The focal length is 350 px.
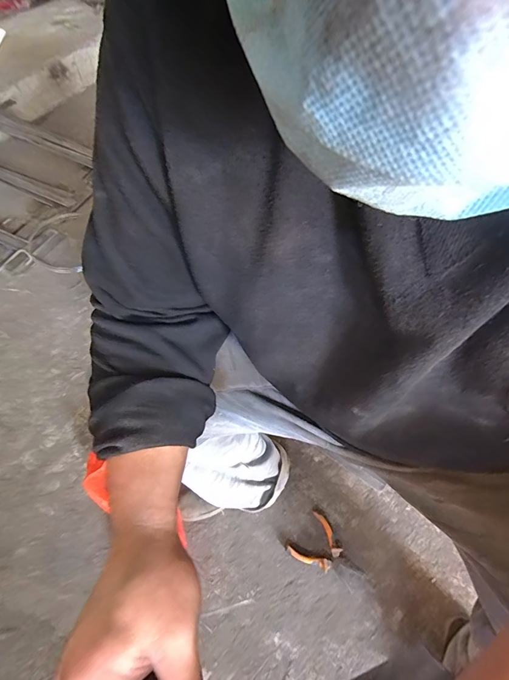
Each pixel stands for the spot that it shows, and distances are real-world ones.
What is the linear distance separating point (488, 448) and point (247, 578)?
0.612m

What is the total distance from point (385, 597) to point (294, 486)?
26.4 cm

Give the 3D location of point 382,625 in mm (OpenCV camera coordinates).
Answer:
(241, 535, 666)

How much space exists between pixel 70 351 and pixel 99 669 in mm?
1018

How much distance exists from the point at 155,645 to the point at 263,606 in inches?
23.29

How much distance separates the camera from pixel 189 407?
0.337m

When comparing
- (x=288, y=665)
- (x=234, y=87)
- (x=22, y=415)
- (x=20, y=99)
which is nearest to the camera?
(x=234, y=87)

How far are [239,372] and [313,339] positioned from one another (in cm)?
18.0

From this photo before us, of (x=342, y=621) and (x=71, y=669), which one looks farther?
(x=342, y=621)

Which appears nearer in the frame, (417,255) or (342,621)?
(417,255)

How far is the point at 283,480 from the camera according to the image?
29.78 inches

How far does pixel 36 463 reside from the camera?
90.5cm

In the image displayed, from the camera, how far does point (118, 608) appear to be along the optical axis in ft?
0.746

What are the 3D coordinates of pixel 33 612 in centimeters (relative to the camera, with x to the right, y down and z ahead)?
(-45.4, 55.7, 72.7)

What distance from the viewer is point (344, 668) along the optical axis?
2.086 ft

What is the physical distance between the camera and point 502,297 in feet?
0.585

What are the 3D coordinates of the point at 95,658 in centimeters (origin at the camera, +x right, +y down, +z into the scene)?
(-9.5, 18.9, 21.1)

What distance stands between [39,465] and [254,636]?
64.2 centimetres

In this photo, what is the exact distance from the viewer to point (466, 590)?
68.3cm

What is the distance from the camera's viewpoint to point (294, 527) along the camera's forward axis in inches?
30.56

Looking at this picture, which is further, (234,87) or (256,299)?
(256,299)

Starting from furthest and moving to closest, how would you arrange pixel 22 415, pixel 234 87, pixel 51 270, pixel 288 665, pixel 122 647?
pixel 51 270 → pixel 22 415 → pixel 288 665 → pixel 122 647 → pixel 234 87

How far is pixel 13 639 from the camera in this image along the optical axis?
0.701m
